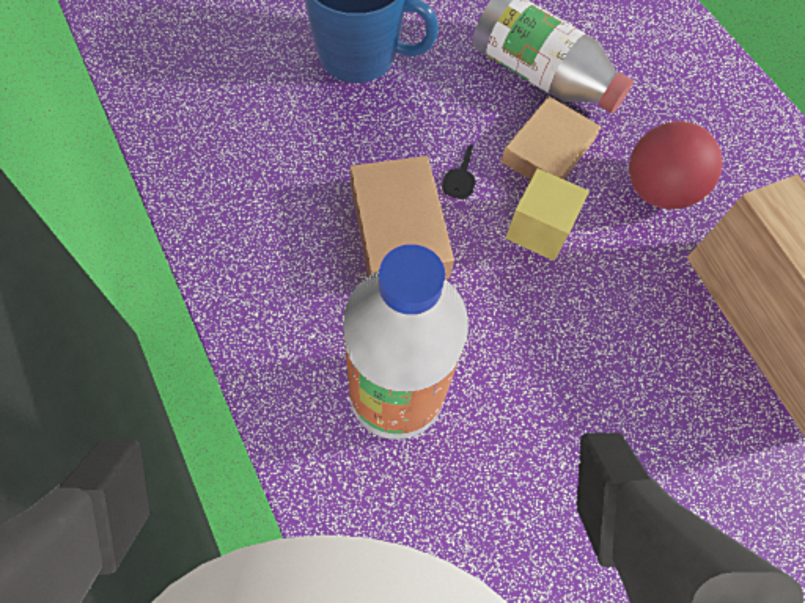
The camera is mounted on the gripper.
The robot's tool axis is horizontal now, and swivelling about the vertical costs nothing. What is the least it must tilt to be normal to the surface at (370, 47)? approximately 5°
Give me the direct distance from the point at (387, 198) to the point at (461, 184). approximately 7.2 centimetres
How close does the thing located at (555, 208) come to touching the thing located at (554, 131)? approximately 1.5 centimetres
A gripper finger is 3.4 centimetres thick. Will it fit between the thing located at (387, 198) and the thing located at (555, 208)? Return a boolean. true
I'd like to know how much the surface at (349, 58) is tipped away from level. approximately 83°
